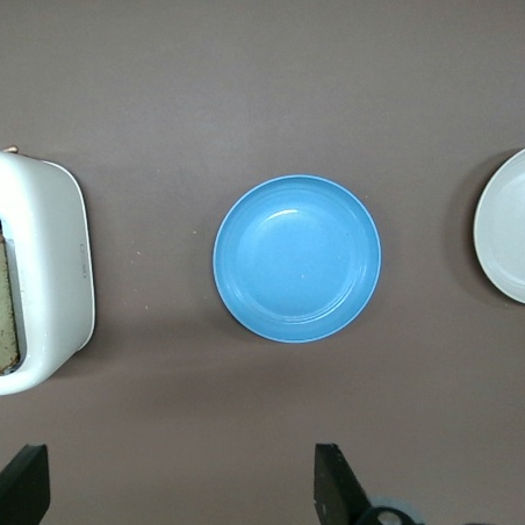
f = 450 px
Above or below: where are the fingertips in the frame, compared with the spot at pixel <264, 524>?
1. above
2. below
1

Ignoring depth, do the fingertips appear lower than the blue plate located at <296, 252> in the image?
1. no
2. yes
2

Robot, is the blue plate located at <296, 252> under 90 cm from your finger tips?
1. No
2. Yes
2

